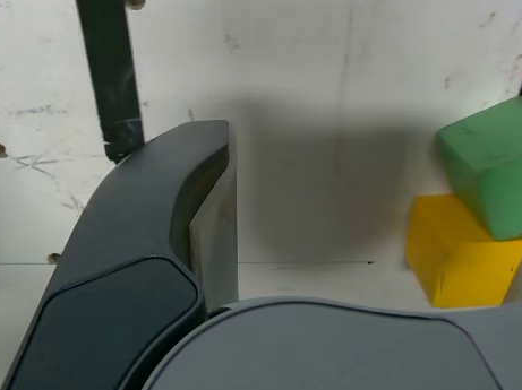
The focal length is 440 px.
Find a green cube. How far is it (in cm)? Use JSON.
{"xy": [512, 164], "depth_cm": 17.4}
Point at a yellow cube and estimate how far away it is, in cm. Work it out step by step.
Pixel: (455, 254)
Edges: (433, 305), (474, 217)
Span in the image = √((474 - 433)² + (305 - 217)²) = 97 px
Actual span ≈ 4.7 cm
Depth = focal length · actual span / span in the image = 440 · 4.7 / 97 = 21.3 cm
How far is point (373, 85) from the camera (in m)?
0.196
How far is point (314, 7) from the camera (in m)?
0.179
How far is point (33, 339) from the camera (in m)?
0.065
